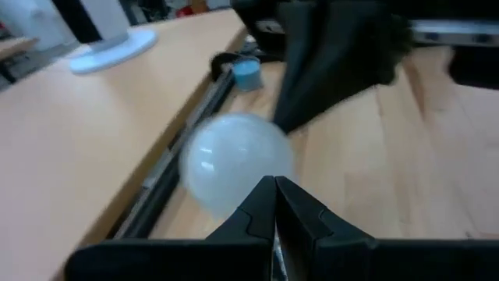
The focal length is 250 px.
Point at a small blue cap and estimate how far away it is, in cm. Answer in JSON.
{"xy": [249, 74], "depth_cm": 43.5}
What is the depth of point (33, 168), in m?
0.410
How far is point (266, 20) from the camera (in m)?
0.201
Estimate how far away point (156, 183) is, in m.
0.302
